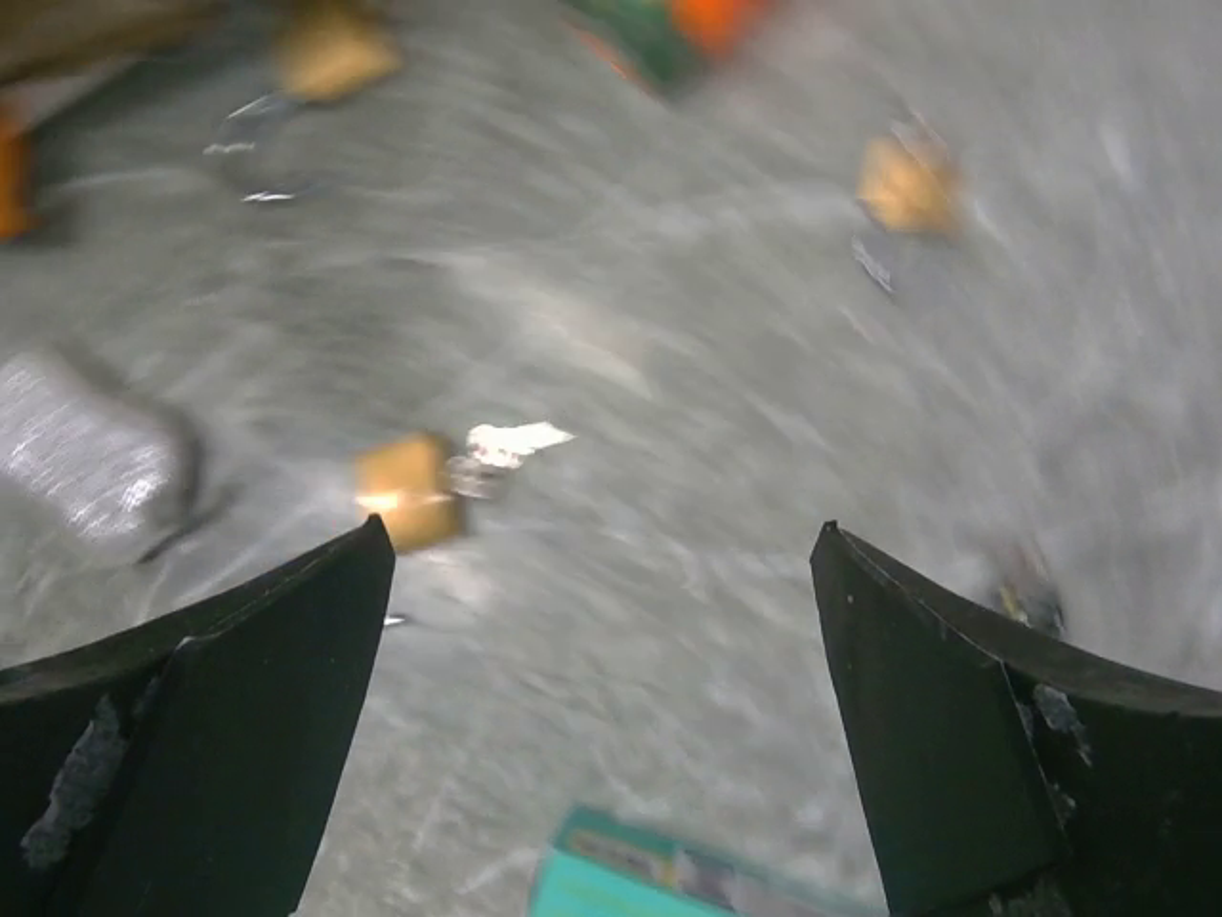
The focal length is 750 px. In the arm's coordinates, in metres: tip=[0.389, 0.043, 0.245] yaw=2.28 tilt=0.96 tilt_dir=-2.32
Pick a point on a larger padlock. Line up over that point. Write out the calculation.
Larger padlock: pixel (405, 490)
Going straight down, the gripper lands at: (694, 526)
Gap right in the image ≈ -0.148 m
Gap up in the image ≈ 0.019 m
Image right, in the arm's axes = (cos(yaw), sin(yaw)) = (cos(2.28), sin(2.28)) = (-0.651, 0.759)
Image up, in the arm's axes = (-sin(yaw), cos(yaw)) = (-0.759, -0.651)
Move = gap right × image right + gap up × image up = -0.148 × (-0.651, 0.759) + 0.019 × (-0.759, -0.651) = (0.082, -0.125) m
Goal = tip + move = (0.389, 0.043) + (0.082, -0.125) = (0.471, -0.082) m
Distance to move = √(0.082² + (-0.125)²) = 0.149 m
Already lined up (within 0.02 m)? 0.149 ≥ 0.02, so no
